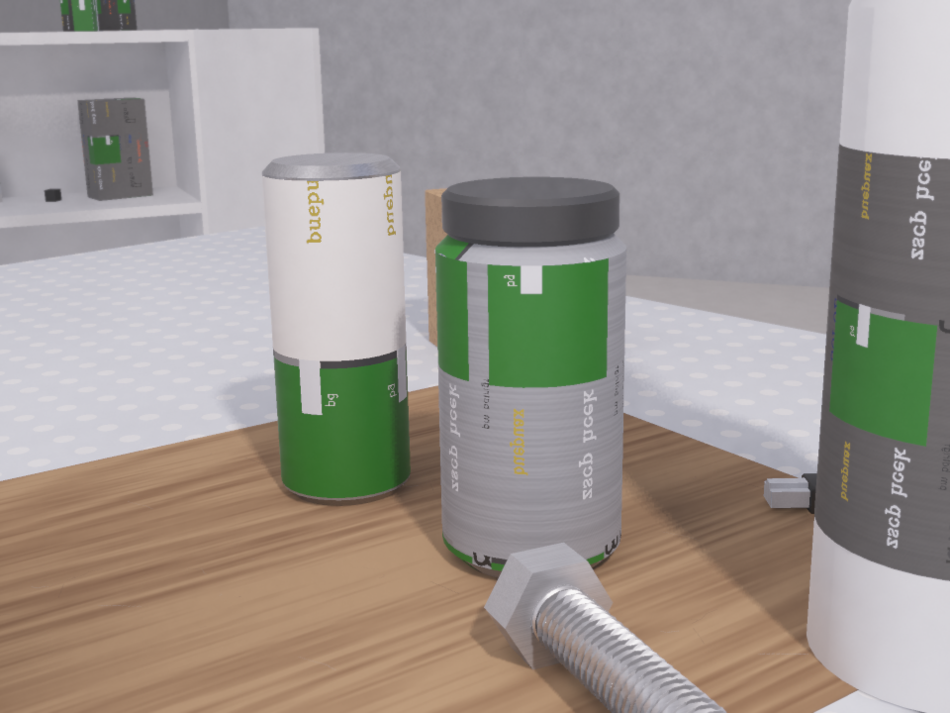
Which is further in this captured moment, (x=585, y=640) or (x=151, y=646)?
(x=151, y=646)

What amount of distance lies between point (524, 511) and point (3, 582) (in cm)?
18.3

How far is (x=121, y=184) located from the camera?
79.68 inches

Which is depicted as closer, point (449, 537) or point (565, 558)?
point (565, 558)

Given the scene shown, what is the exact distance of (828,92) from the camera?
12.194 ft

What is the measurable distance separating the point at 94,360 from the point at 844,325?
0.482m

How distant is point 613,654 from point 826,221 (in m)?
3.714

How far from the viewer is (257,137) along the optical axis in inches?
73.88

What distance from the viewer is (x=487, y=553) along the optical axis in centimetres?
39.8

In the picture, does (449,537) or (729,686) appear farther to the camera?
(449,537)

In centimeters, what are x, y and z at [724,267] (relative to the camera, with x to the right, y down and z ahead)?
(84.3, -29.9, 398.2)

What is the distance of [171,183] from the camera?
2176mm

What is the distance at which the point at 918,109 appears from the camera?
0.945 feet

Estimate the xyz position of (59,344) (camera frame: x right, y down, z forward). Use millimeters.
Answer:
(-253, -8, 719)

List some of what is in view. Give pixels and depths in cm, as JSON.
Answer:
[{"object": "jar", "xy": [530, 367], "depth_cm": 37.5}]

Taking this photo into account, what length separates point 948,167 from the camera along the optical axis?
0.939 feet

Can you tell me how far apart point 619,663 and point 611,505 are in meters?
0.101

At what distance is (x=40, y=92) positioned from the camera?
6.725ft
